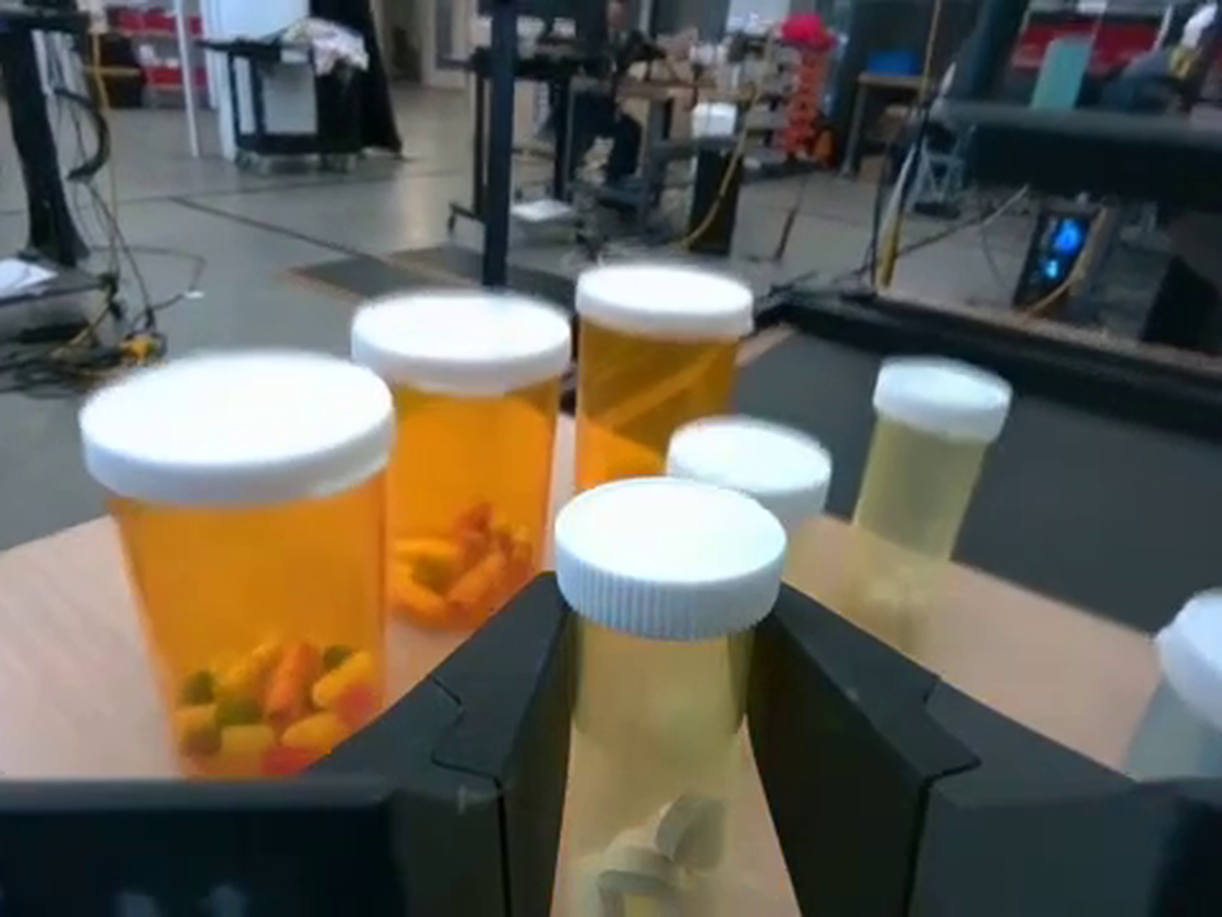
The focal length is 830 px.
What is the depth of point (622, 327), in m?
0.20
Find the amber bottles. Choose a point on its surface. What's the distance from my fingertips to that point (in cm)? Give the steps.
Where the fingertips would meet: at (659, 610), depth ≈ 11.0 cm
Amber bottles: at (258, 599), depth ≈ 12.4 cm
Forward = object depth − fingertip depth = 12.4 − 11.0 = 1.4 cm
Right of the fingertips ≈ -5.9 cm
Down from the fingertips ≈ 0.1 cm
Distance = √(forward² + right² + down²) = √(1.4² + (-5.9)² + 0.1²) = 6.1 cm
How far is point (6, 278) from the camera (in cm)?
246.9
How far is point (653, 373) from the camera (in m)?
0.20
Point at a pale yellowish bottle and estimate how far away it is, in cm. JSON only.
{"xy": [670, 648], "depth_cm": 8.8}
